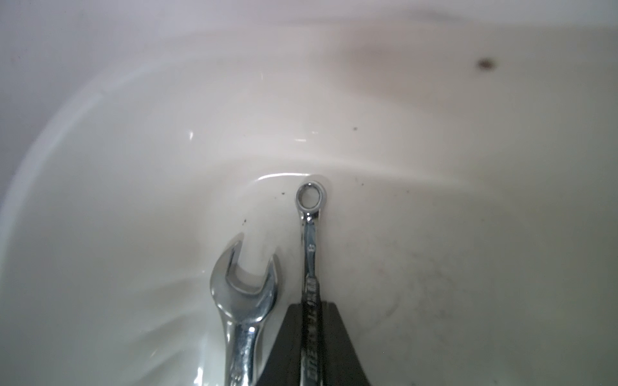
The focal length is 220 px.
**Question:** Can you estimate how far the spot at pixel (438, 198) is from the spot at pixel (304, 330)? In millimeters, please. Tell me briefly.
**Answer:** Looks like 72 mm.

**Question:** Can you estimate how far the spot at pixel (451, 212) is from the spot at pixel (413, 319)? In millimeters, please. Tell me briefly.
**Answer:** Looks like 42 mm.

**Question:** Can you estimate how far the spot at pixel (445, 16) is from the spot at pixel (246, 294)? In millimeters, please. Tell me briefly.
**Answer:** Looks like 137 mm.

**Question:** From where this photo was taken, how far away is the spot at pixel (438, 198)? In millimeters, please. Tell me briefly.
**Answer:** The camera is 86 mm from the spot at pixel (438, 198).

**Question:** What's the camera depth reading for the spot at pixel (445, 16)? In millimeters, please. Tell me briefly.
**Answer:** 90 mm or so.

**Question:** Camera-to-spot at pixel (304, 330) range? In millimeters, please. Tell me briefly.
**Answer:** 86 mm.

**Question:** Need depth of the spot at pixel (413, 319) from the camera. In millimeters, please. Tell me briefly.
**Answer:** About 85 mm.

**Question:** For this image, is the spot at pixel (258, 166) less than 160 mm away from the camera?
**Answer:** yes

